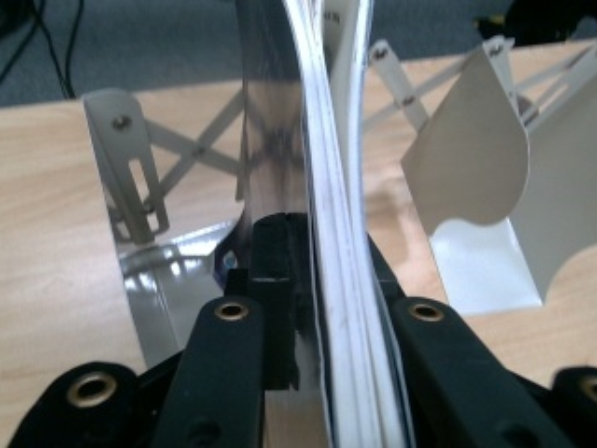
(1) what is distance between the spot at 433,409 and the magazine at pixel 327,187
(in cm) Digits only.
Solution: 4.0
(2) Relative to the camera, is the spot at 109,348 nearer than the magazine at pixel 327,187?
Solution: No
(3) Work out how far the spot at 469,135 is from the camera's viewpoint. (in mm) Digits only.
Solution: 277
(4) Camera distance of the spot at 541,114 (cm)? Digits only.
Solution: 33.6
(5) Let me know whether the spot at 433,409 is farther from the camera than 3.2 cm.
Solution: Yes
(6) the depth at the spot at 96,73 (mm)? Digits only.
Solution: 1126
